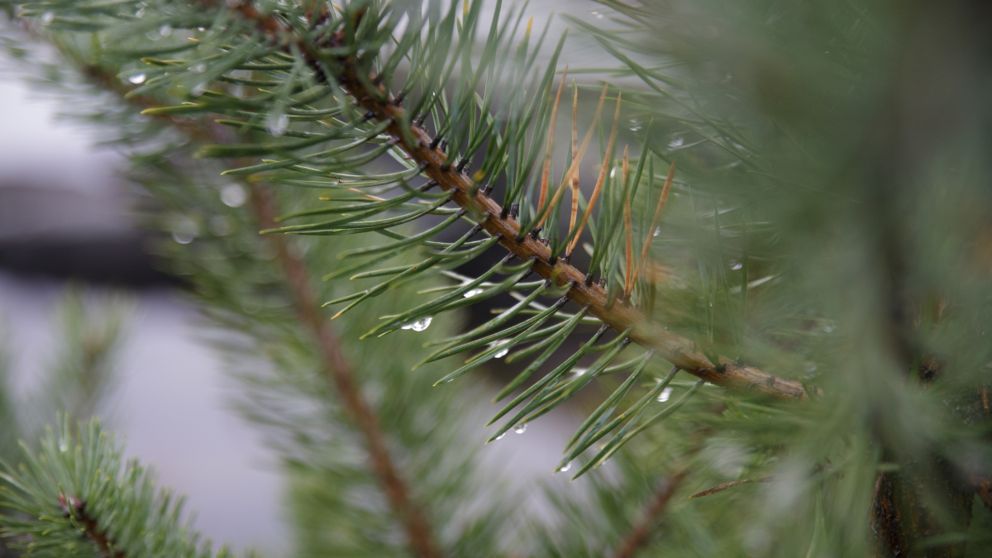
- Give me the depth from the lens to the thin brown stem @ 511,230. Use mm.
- about 150mm
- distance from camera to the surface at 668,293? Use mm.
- about 215mm
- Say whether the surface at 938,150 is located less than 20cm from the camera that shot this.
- yes
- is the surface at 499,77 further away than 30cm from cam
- no
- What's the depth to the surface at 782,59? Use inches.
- about 4.1in
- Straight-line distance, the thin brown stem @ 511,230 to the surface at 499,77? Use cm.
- about 3.4cm
